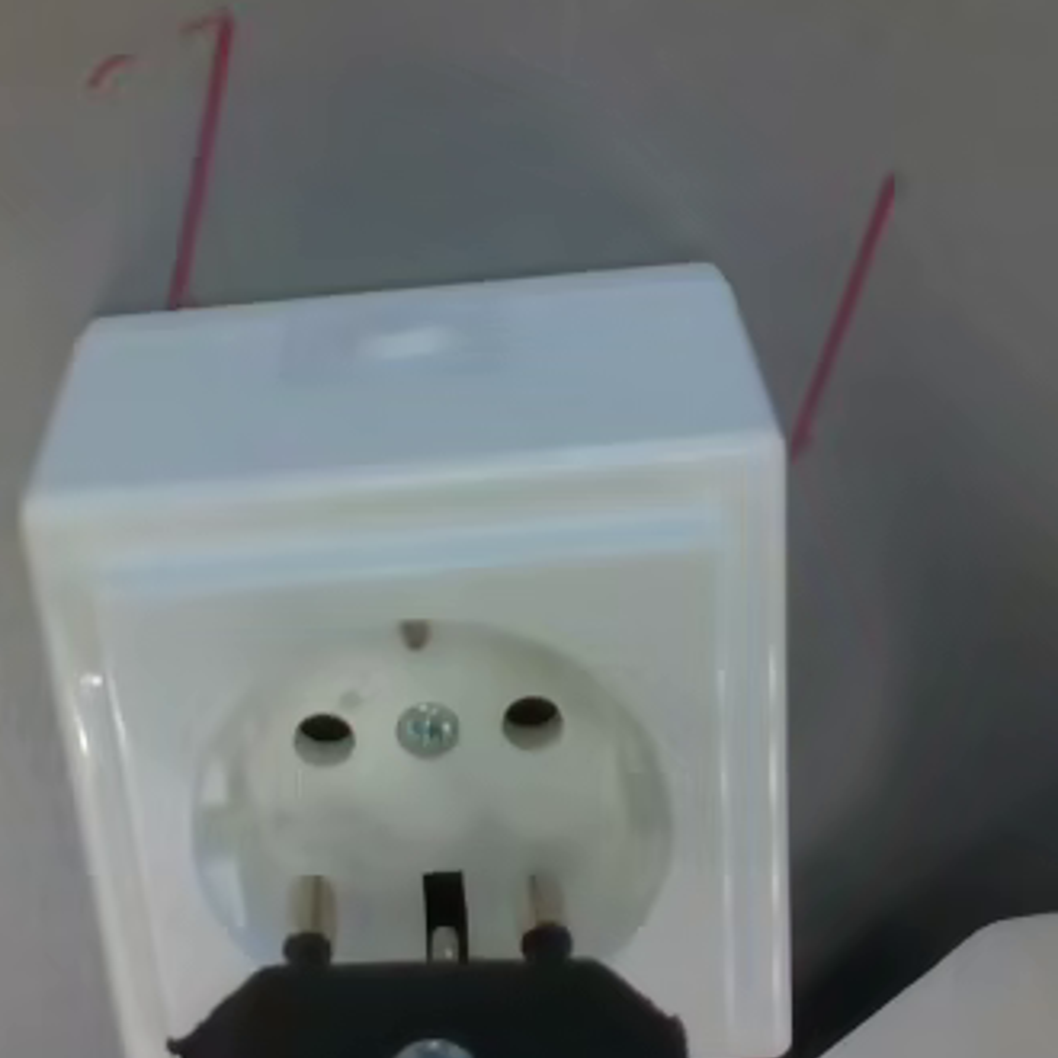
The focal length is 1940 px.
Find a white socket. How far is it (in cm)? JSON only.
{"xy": [456, 508], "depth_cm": 15.1}
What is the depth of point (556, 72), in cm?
18.4
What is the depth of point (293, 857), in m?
0.18
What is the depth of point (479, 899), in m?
0.18
